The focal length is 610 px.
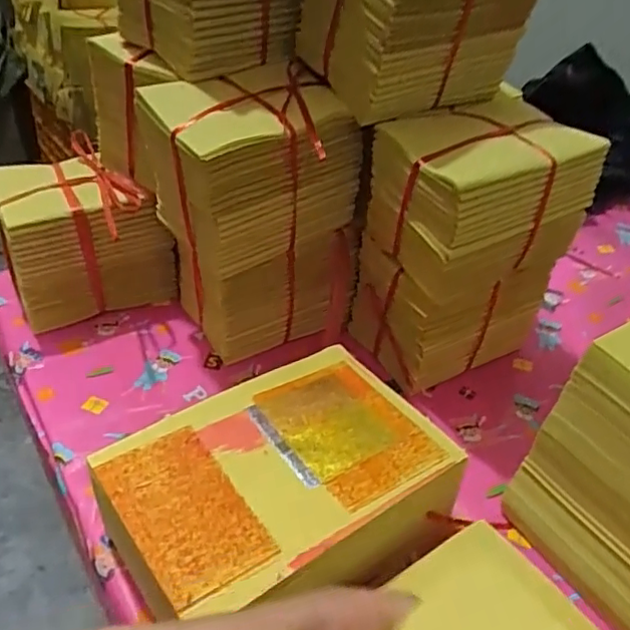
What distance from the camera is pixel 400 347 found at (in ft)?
1.931

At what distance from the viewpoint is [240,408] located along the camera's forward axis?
47.9 cm

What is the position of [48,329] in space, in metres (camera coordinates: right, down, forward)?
(-0.284, 0.016, 0.656)

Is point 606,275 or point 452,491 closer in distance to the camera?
point 452,491

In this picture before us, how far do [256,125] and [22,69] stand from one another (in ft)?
6.769

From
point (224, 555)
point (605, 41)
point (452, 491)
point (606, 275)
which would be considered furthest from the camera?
point (605, 41)

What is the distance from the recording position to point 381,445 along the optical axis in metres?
0.462

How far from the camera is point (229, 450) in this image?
450 millimetres

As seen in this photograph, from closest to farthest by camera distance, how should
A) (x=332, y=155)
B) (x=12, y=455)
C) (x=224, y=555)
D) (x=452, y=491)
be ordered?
1. (x=224, y=555)
2. (x=452, y=491)
3. (x=332, y=155)
4. (x=12, y=455)

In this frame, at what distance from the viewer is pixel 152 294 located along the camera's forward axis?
694mm

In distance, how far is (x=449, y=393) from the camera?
2.086 ft

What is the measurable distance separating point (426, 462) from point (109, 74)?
467 millimetres

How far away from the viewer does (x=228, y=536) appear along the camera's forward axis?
0.395 metres

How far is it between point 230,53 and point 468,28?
220 mm

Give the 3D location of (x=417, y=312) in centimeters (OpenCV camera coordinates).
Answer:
(9.5, -0.2, 56.6)

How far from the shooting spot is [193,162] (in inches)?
18.71

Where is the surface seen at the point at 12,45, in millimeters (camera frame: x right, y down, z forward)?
(-1060, -944, 2152)

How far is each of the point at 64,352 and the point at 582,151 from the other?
52.4cm

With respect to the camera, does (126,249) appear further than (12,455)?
No

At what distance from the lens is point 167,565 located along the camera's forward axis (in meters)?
0.375

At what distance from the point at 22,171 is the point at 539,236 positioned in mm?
513

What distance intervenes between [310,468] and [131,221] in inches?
12.87

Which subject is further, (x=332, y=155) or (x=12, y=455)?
(x=12, y=455)
